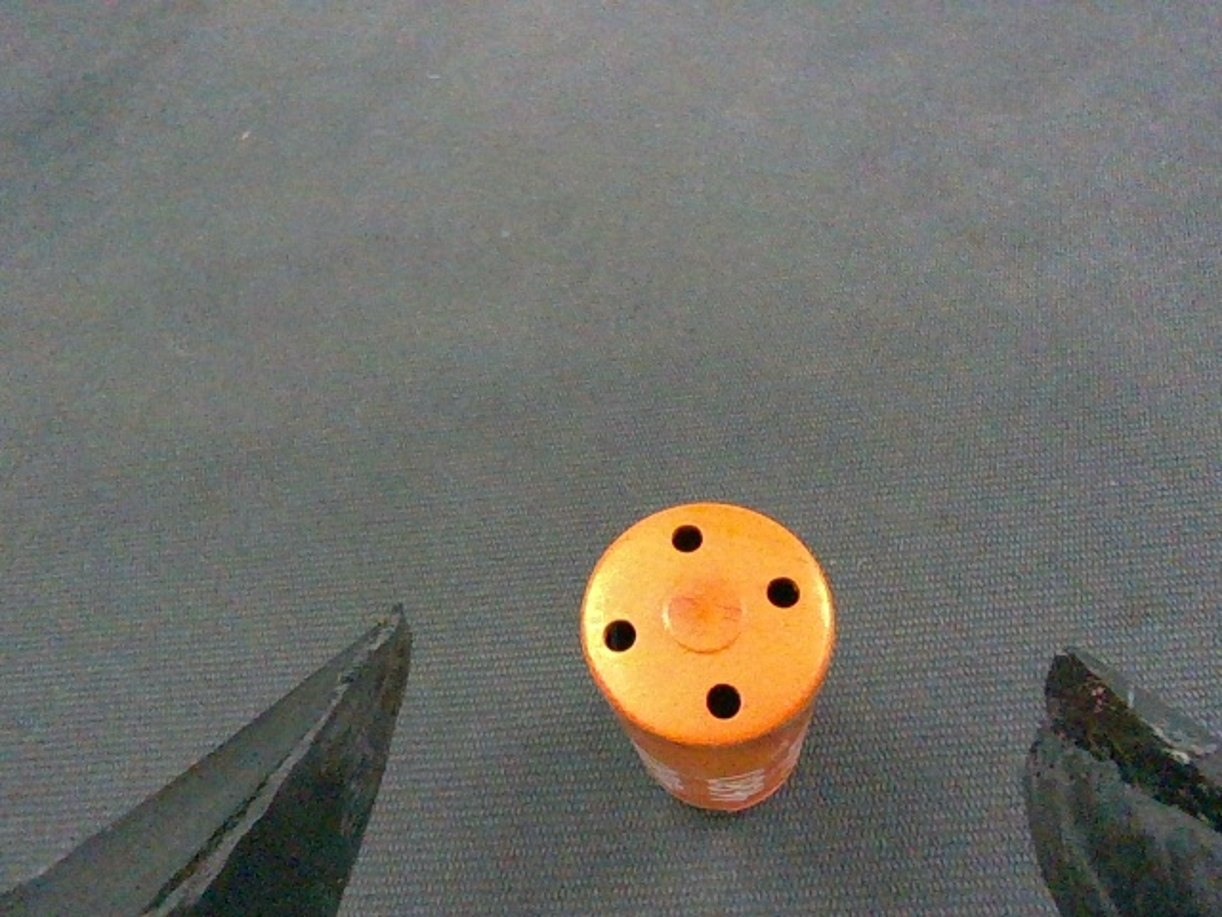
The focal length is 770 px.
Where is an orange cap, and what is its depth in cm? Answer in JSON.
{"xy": [707, 610], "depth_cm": 13.5}
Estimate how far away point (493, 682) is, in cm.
21.7
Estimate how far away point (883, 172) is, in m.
0.327
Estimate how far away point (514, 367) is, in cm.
28.4
